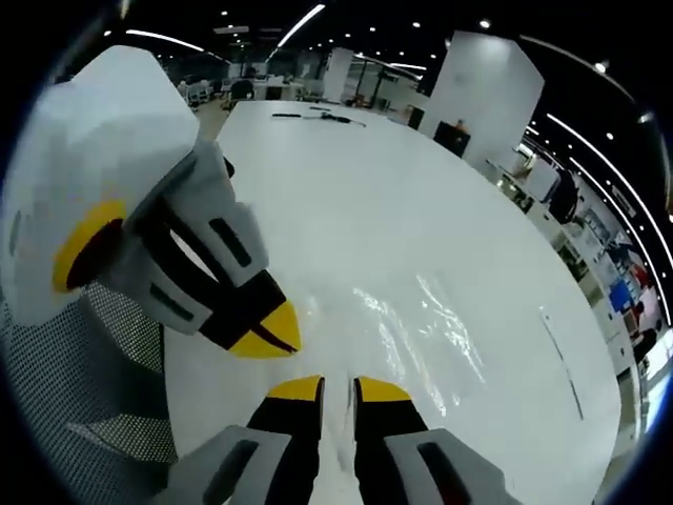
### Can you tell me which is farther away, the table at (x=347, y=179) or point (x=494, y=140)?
point (x=494, y=140)

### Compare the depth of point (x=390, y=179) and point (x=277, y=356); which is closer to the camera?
point (x=277, y=356)

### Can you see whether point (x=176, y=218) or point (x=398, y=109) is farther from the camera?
point (x=398, y=109)

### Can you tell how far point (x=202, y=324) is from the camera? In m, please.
roughly 0.109 metres

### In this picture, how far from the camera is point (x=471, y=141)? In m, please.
roughly 1.765 metres

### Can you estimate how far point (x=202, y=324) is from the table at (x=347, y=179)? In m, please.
roughly 0.392 metres

